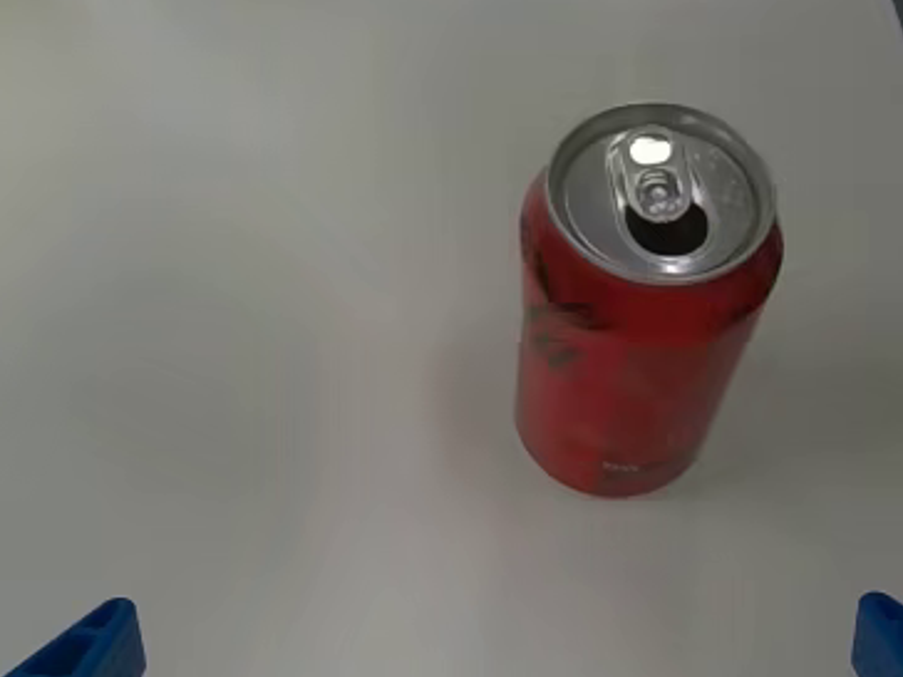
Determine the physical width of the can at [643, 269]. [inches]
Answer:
2.3in
